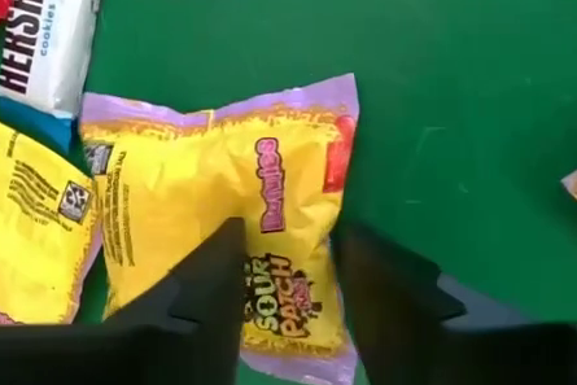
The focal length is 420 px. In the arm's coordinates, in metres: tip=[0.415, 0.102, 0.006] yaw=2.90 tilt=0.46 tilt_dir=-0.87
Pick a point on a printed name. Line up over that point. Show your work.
Printed name: pixel (270, 280)
Going straight down, the gripper lands at: (298, 236)
Gap right in the picture: about -0.004 m
Gap up in the picture: about -0.008 m
Picture right, in the arm's axes = (cos(yaw), sin(yaw)) = (cos(2.90), sin(2.90)) = (-0.971, 0.239)
Picture up, in the arm's axes = (-sin(yaw), cos(yaw)) = (-0.239, -0.971)
Move = gap right * picture right + gap up * picture up = -0.004 * (-0.971, 0.239) + (-0.008) * (-0.239, -0.971) = (0.006, 0.007) m
New position = tip + move = (0.415, 0.102) + (0.006, 0.007) = (0.421, 0.109) m
Distance to move = sqrt(0.006^2 + 0.007^2) = 0.009 m
Lined up already (within 0.02 m)? 0.009 < 0.02, so yes
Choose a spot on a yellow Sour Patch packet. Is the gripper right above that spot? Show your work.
Yellow Sour Patch packet: pixel (211, 176)
Going straight down, the gripper lands at: (298, 236)
Gap right in the picture: about -0.017 m
Gap up in the picture: about 0.016 m
Picture right, in the arm's axes = (cos(yaw), sin(yaw)) = (cos(2.90), sin(2.90)) = (-0.971, 0.239)
Picture up, in the arm's axes = (-sin(yaw), cos(yaw)) = (-0.239, -0.971)
Move = gap right * picture right + gap up * picture up = -0.017 * (-0.971, 0.239) + 0.016 * (-0.239, -0.971) = (0.013, -0.020) m
New position = tip + move = (0.415, 0.102) + (0.013, -0.020) = (0.428, 0.082) m
Distance to move = sqrt(0.013^2 + (-0.020)^2) = 0.024 m
Lined up (within 0.02 m)? 0.024 >= 0.02, so no
